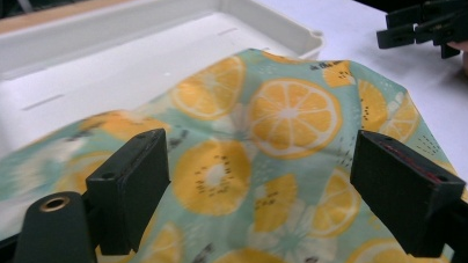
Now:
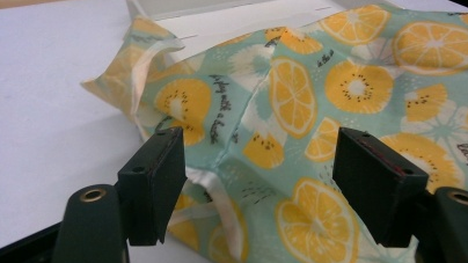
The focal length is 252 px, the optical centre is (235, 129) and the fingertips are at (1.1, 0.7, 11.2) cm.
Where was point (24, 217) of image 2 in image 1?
out of view
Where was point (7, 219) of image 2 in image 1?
out of view
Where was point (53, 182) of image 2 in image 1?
out of view
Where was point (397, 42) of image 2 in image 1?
[251, 110]
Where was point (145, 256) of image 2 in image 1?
out of view
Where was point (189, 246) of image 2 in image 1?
out of view
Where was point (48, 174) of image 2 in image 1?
out of view
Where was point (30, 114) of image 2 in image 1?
out of view
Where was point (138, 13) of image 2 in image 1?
out of view
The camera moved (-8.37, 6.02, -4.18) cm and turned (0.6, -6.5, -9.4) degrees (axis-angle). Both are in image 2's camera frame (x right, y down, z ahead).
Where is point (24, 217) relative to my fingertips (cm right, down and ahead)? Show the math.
In image 1: out of view, so can't triangulate
Depth by eye ≈ 15.5 cm
Right of the camera = (x - centre x) × depth / focal length = (24 - 235) × 15.5 / 252 = -13.0 cm
Down from the camera = (y - centre y) × depth / focal length = (217 - 129) × 15.5 / 252 = 5.4 cm
From the fingertips = (right, down, depth) - fingertips = (-13.0, 5.4, 15.5) - (1.1, 0.7, 11.2) = (-14.1, 4.7, 4.3) cm
If I closed now, would that point be between the fingertips? no
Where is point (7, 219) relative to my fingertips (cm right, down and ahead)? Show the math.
In image 1: out of view, so can't triangulate
Depth by eye ≈ 15.4 cm
Right of the camera ≈ -14.1 cm
Down from the camera ≈ 5.6 cm
From the fingertips = (right, down, depth) - fingertips = (-14.1, 5.6, 15.4) - (1.1, 0.7, 11.2) = (-15.2, 4.9, 4.2) cm
If I closed now, would that point be between the fingertips? no
